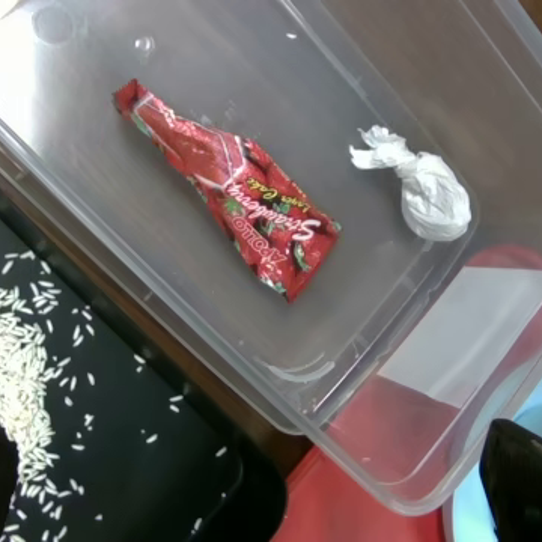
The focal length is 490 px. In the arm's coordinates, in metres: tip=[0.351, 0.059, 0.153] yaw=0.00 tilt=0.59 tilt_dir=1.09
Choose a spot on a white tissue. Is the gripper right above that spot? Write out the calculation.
White tissue: pixel (437, 216)
Spot straight below the gripper: (153, 357)
Error right in the picture ≈ 0.150 m
Error up in the picture ≈ 0.077 m
Picture right, in the arm's axes = (cos(yaw), sin(yaw)) = (cos(0.00), sin(0.00)) = (1.000, 0.000)
Picture up, in the arm's axes = (-sin(yaw), cos(yaw)) = (0.000, 1.000)
Move = error right × picture right + error up × picture up = 0.150 × (1.000, 0.000) + 0.077 × (0.000, 1.000) = (0.150, 0.077) m
New position = tip + move = (0.351, 0.059) + (0.150, 0.077) = (0.501, 0.136) m
Distance to move = √(0.150² + 0.077²) = 0.169 m
Lined up (within 0.02 m)? 0.169 ≥ 0.02, so no
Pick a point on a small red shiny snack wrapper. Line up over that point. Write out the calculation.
Small red shiny snack wrapper: pixel (283, 232)
Spot straight below the gripper: (153, 357)
Error right in the picture ≈ 0.066 m
Error up in the picture ≈ 0.066 m
Picture right, in the arm's axes = (cos(yaw), sin(yaw)) = (cos(0.00), sin(0.00)) = (1.000, 0.000)
Picture up, in the arm's axes = (-sin(yaw), cos(yaw)) = (0.000, 1.000)
Move = error right × picture right + error up × picture up = 0.066 × (1.000, 0.000) + 0.066 × (0.000, 1.000) = (0.066, 0.066) m
New position = tip + move = (0.351, 0.059) + (0.066, 0.066) = (0.417, 0.125) m
Distance to move = √(0.066² + 0.066²) = 0.093 m
Lined up already (within 0.02 m)? 0.093 ≥ 0.02, so no
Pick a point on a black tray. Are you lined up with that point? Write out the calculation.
Black tray: pixel (163, 484)
Spot straight below the gripper: (153, 357)
Error right in the picture ≈ 0.006 m
Error up in the picture ≈ -0.064 m
Picture right, in the arm's axes = (cos(yaw), sin(yaw)) = (cos(0.00), sin(0.00)) = (1.000, 0.000)
Picture up, in the arm's axes = (-sin(yaw), cos(yaw)) = (0.000, 1.000)
Move = error right × picture right + error up × picture up = 0.006 × (1.000, 0.000) + (-0.064) × (0.000, 1.000) = (0.006, -0.064) m
New position = tip + move = (0.351, 0.059) + (0.006, -0.064) = (0.357, -0.005) m
Distance to move = √(0.006² + (-0.064)²) = 0.064 m
Lined up (within 0.02 m)? 0.064 ≥ 0.02, so no
